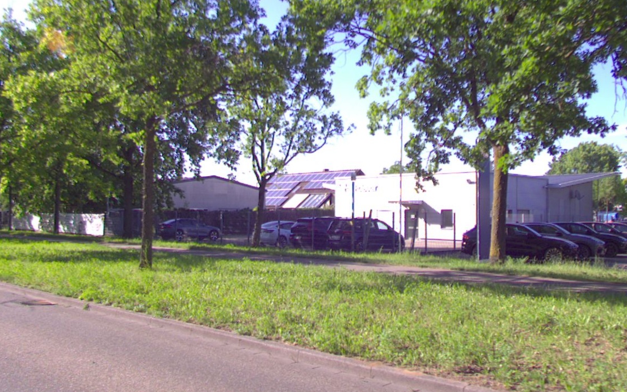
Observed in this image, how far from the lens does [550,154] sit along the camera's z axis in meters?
16.2

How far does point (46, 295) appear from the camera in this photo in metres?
10.7

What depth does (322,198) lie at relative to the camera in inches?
2532

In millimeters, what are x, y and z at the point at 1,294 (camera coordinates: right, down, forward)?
(-6248, 1920, 11480)

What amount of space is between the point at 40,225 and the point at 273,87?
45012 mm

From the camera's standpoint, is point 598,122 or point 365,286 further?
point 598,122

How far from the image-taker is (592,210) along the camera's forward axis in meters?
49.4

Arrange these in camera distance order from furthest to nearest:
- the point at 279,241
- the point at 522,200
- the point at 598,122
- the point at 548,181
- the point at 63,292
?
the point at 548,181 > the point at 522,200 > the point at 279,241 > the point at 598,122 > the point at 63,292

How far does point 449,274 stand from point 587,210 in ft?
134

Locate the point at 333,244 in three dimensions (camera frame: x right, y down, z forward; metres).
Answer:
(0.91, 2.12, 25.45)

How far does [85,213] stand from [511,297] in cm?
4823

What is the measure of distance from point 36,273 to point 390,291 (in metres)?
9.11

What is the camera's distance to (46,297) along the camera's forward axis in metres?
10.7

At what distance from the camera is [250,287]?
1056 centimetres

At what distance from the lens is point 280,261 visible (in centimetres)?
1772

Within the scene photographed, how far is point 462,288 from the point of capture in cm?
1027

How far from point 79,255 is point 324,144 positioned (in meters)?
10.3

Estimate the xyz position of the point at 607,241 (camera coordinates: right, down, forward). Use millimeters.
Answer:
(14489, 2180, 27553)

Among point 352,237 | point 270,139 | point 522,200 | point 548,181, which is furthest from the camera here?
point 548,181

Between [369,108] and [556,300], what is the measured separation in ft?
36.8

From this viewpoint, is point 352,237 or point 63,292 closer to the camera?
point 63,292

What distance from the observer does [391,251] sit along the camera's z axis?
25694mm

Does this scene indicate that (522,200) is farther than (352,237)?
Yes
